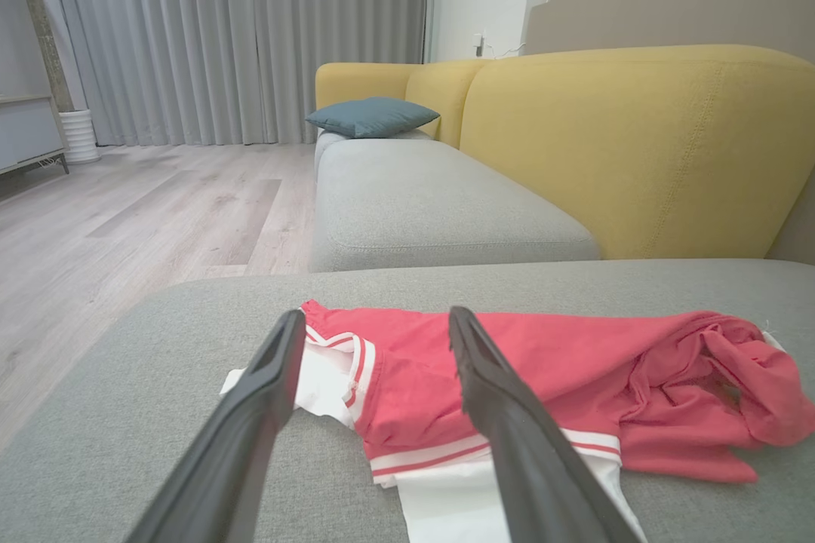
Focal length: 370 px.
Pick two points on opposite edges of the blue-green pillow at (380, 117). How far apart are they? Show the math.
Physical size: about 63.7 cm
Edge pixels: (306, 117), (436, 117)
Size in the image = 436 - 306 = 130 px
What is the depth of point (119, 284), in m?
1.18
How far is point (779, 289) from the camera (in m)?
0.46
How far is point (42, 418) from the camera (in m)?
0.29
